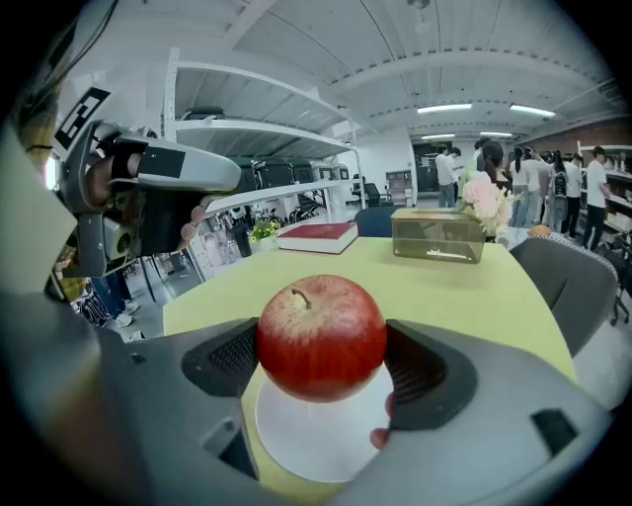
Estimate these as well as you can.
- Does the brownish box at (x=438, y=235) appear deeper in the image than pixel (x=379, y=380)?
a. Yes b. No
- a
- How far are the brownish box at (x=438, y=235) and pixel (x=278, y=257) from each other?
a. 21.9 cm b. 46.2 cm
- b
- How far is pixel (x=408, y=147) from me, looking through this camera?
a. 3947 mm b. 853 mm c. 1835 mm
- a
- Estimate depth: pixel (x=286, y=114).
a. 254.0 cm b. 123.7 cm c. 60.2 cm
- b
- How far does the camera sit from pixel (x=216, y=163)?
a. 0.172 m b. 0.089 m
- b
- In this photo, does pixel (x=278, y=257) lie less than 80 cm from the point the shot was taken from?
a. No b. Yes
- b
